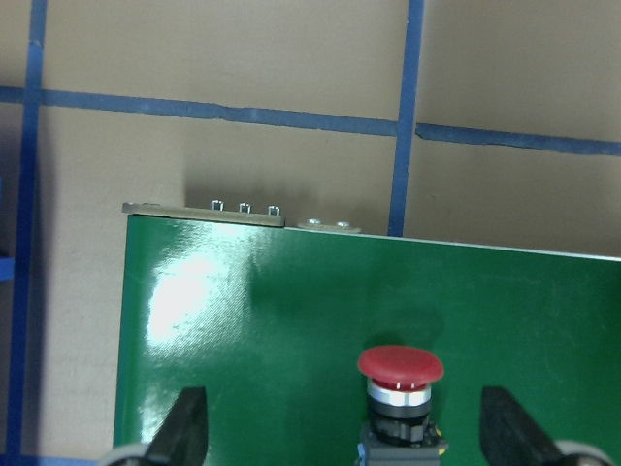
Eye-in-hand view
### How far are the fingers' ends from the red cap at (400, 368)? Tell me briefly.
About 6.3 centimeters straight-line.

